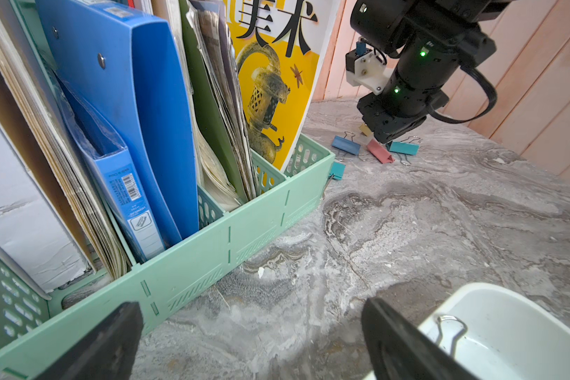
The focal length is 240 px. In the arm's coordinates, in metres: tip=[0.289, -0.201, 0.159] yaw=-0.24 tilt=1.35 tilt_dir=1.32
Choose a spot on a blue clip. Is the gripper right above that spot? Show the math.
Blue clip: pixel (345, 144)
Where the gripper would land: below the picture
Offset right in the picture ≈ 0.185 m
Offset up in the picture ≈ 0.337 m
Picture right, in the arm's axes = (cos(yaw), sin(yaw)) = (cos(-0.24), sin(-0.24)) = (0.971, -0.238)
Picture up, in the arm's axes = (-sin(yaw), cos(yaw)) = (0.238, 0.971)
Move = offset right × picture right + offset up × picture up = 0.185 × (0.971, -0.238) + 0.337 × (0.238, 0.971) = (0.260, 0.283) m
New position = tip + move = (0.289, -0.201) + (0.260, 0.283) = (0.549, 0.082) m
Length of the move = √(0.260² + 0.283²) = 0.384 m
Lined up (within 0.02 m)? 0.384 ≥ 0.02, so no
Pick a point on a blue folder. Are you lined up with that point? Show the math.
Blue folder: pixel (112, 44)
Where the gripper would land: below the picture
Offset right in the picture ≈ -0.075 m
Offset up in the picture ≈ 0.090 m
Picture right, in the arm's axes = (cos(yaw), sin(yaw)) = (cos(-0.24), sin(-0.24)) = (0.971, -0.238)
Picture up, in the arm's axes = (-sin(yaw), cos(yaw)) = (0.238, 0.971)
Move = offset right × picture right + offset up × picture up = -0.075 × (0.971, -0.238) + 0.090 × (0.238, 0.971) = (-0.051, 0.105) m
New position = tip + move = (0.289, -0.201) + (-0.051, 0.105) = (0.238, -0.096) m
Length of the move = √((-0.051)² + 0.105²) = 0.117 m
Lined up (within 0.02 m)? 0.117 ≥ 0.02, so no
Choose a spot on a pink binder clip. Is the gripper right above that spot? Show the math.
Pink binder clip: pixel (384, 153)
Where the gripper would land: below the picture
Offset right in the picture ≈ 0.252 m
Offset up in the picture ≈ 0.315 m
Picture right, in the arm's axes = (cos(yaw), sin(yaw)) = (cos(-0.24), sin(-0.24)) = (0.971, -0.238)
Picture up, in the arm's axes = (-sin(yaw), cos(yaw)) = (0.238, 0.971)
Move = offset right × picture right + offset up × picture up = 0.252 × (0.971, -0.238) + 0.315 × (0.238, 0.971) = (0.320, 0.246) m
New position = tip + move = (0.289, -0.201) + (0.320, 0.246) = (0.609, 0.045) m
Length of the move = √(0.320² + 0.246²) = 0.404 m
Lined up (within 0.02 m)? 0.404 ≥ 0.02, so no
